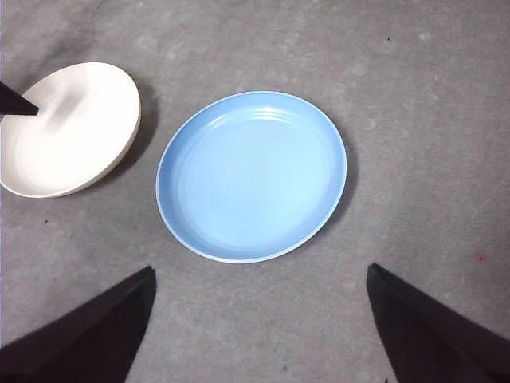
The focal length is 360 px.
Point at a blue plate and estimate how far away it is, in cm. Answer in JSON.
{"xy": [251, 176], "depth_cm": 38.8}
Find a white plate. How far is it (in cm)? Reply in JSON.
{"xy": [72, 132], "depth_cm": 45.3}
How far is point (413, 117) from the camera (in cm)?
38.8
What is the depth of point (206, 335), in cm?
33.0
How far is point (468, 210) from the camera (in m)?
0.334
